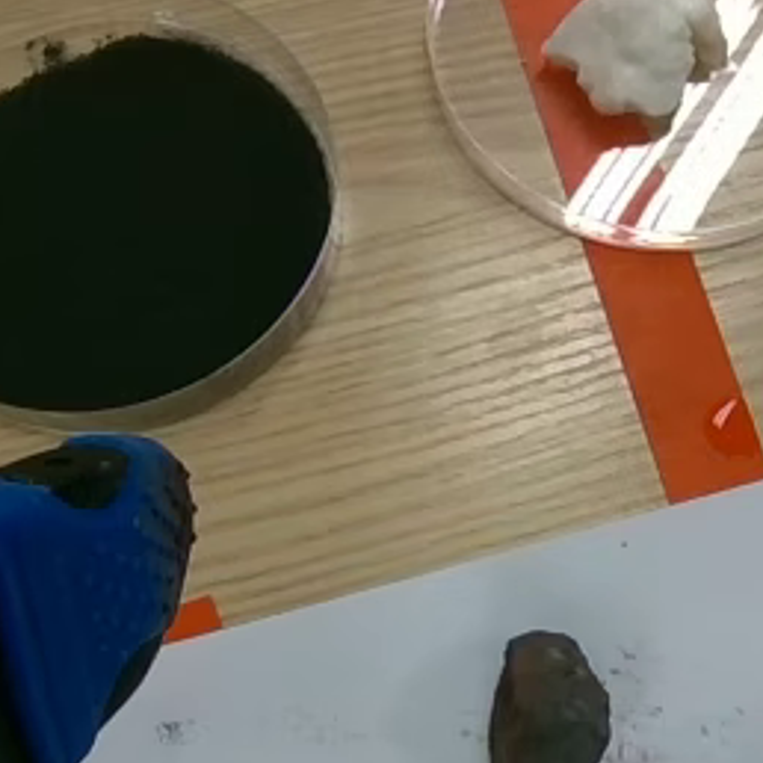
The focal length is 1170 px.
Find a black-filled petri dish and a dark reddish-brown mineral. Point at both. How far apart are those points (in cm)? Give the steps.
Black-filled petri dish: at (93, 193), depth ≈ 21.9 cm
Dark reddish-brown mineral: at (548, 705), depth ≈ 18.3 cm
Difference in the image plane ≈ 12.4 cm
Depth difference = 21.9 − 18.3 = 3.6 cm
Distance = √(difference in the image plane² + depth difference²) = √(12.4² + 3.6²) = 12.9 cm
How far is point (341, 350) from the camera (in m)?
0.22
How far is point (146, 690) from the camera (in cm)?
19.7
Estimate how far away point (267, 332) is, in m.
0.21
